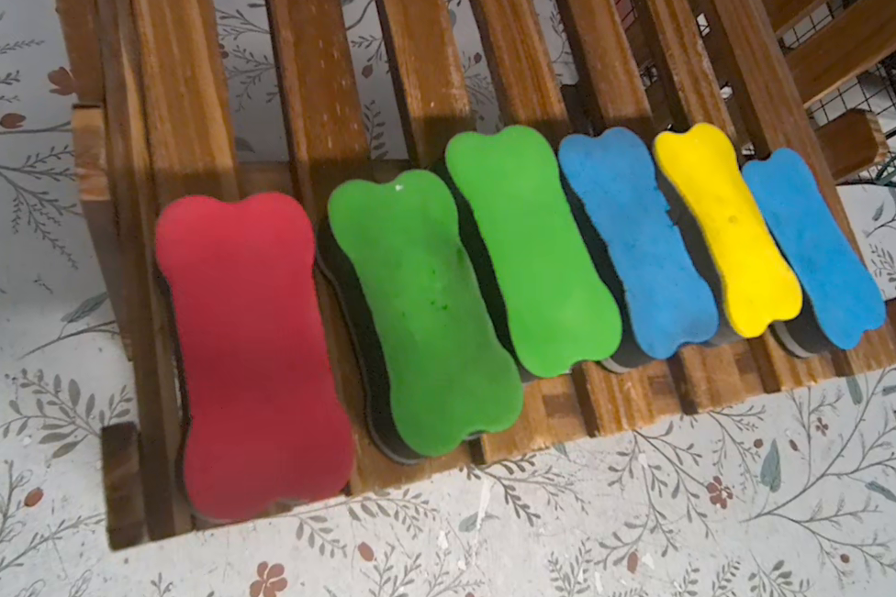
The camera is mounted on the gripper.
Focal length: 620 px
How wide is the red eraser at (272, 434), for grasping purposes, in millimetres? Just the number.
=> 32
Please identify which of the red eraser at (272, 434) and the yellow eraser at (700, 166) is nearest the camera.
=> red eraser
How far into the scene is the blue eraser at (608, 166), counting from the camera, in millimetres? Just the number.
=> 194
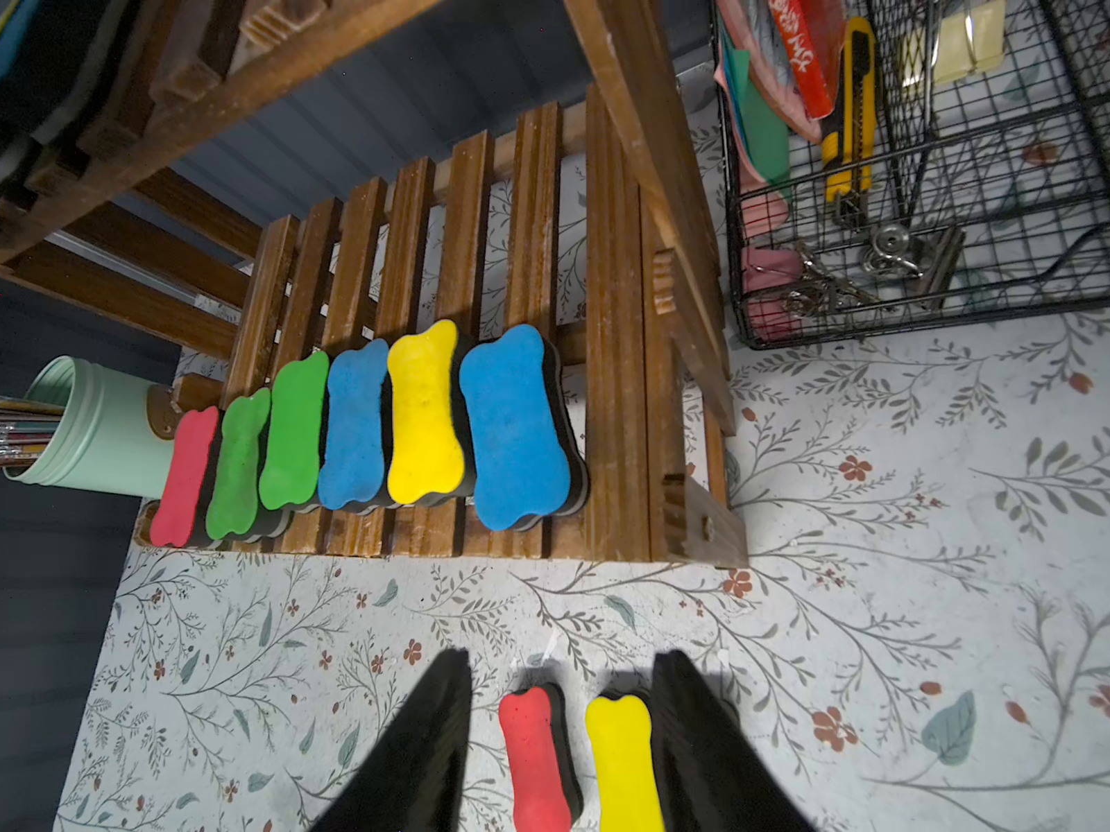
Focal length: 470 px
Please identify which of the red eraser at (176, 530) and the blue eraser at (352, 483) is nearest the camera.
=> blue eraser
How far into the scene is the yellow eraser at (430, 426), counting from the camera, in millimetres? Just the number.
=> 193
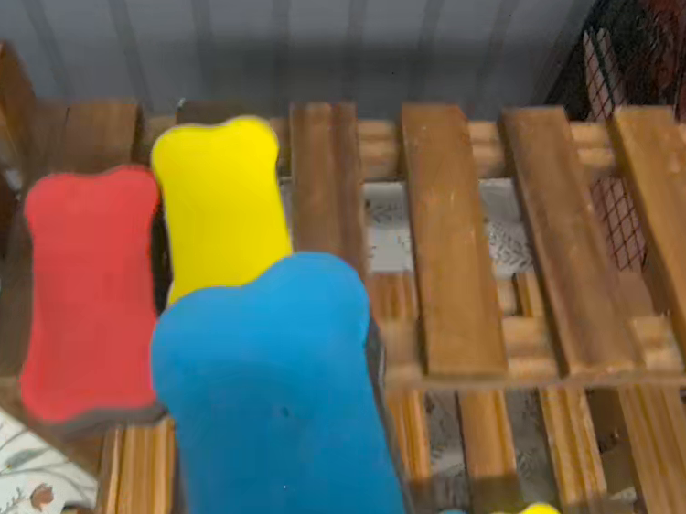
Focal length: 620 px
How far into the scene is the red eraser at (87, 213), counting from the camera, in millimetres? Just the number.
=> 177
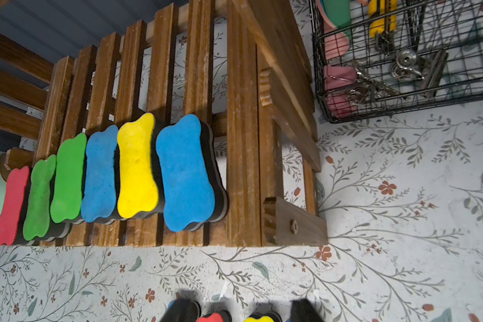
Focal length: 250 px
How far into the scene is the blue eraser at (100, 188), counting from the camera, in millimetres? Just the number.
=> 201
